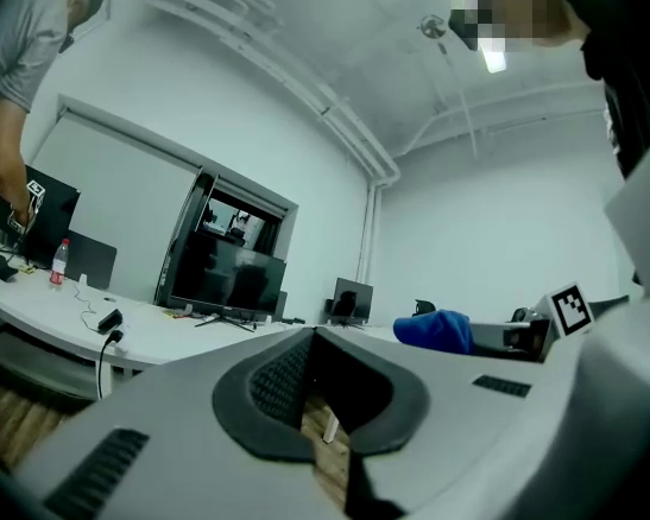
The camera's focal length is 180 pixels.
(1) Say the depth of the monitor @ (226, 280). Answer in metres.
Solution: The monitor @ (226, 280) lies at roughly 0.896m from the camera.
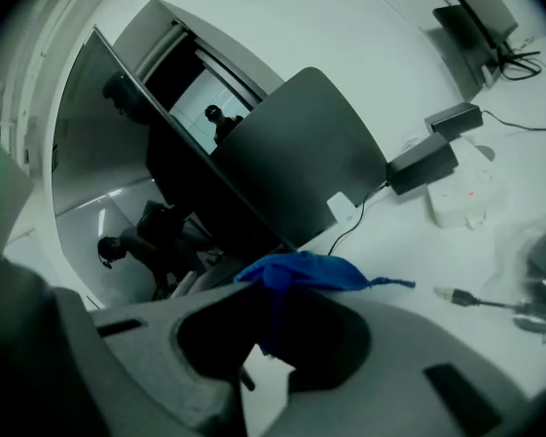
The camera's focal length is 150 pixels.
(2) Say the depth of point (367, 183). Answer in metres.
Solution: Point (367, 183) lies at roughly 0.228m from the camera.
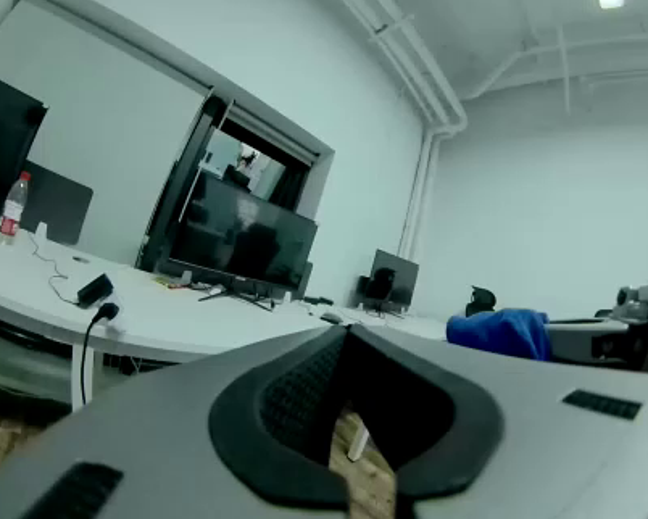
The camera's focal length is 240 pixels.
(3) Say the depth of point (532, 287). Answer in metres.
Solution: Point (532, 287) lies at roughly 1.629m from the camera.
